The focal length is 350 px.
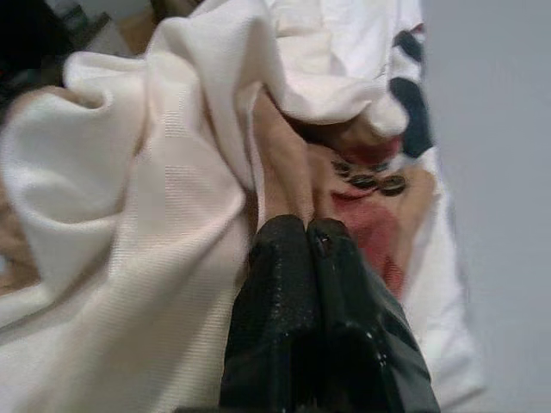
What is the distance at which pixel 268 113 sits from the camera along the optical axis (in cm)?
11.7

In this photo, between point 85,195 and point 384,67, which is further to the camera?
point 384,67

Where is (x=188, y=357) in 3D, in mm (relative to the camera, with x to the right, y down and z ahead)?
(-21, 35, 81)

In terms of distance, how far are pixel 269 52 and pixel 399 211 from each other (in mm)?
68

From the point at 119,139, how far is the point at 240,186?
0.125 feet

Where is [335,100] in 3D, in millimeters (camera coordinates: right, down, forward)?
(22, -41, 134)

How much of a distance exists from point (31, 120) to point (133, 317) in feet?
0.17

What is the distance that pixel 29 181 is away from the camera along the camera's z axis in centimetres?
8.4

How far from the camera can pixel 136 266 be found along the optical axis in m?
0.08

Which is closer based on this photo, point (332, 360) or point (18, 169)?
point (332, 360)

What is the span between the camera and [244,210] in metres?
0.11

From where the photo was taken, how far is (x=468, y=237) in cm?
12.9

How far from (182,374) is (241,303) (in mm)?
28

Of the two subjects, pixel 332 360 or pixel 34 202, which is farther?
pixel 34 202

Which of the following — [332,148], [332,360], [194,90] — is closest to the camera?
[332,360]

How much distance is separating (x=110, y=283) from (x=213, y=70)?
69 mm

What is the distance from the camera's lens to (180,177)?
0.309ft

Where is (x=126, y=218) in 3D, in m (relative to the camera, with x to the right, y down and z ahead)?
(-0.038, 0.003, 0.086)

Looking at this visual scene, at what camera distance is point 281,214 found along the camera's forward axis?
106 millimetres

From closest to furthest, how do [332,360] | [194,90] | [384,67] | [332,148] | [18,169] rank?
1. [332,360]
2. [18,169]
3. [194,90]
4. [332,148]
5. [384,67]

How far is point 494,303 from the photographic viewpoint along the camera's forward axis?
11.1 centimetres

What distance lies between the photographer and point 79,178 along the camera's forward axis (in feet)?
0.30
